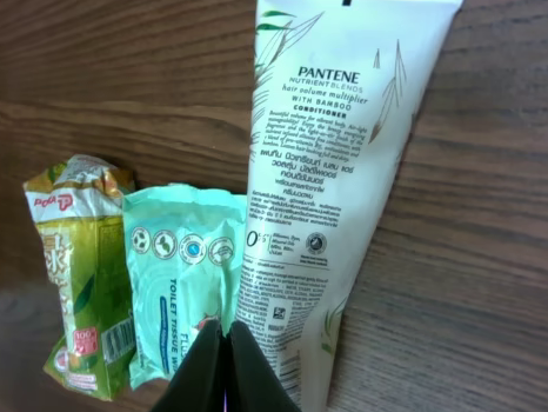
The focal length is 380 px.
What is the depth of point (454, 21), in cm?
14.2
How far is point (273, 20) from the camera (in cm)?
15.1
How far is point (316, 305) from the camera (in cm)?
15.3
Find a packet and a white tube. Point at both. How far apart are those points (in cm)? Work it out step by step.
Packet: pixel (74, 193), depth: about 20.7 cm
White tube: pixel (348, 45), depth: about 14.0 cm
Gap in the image plane: about 13.8 cm
Depth gap = 20.7 - 14.0 = 6.7 cm
Total distance = sqrt(gap in the image plane^2 + depth gap^2) = sqrt(13.8^2 + 6.7^2) = 15.3 cm
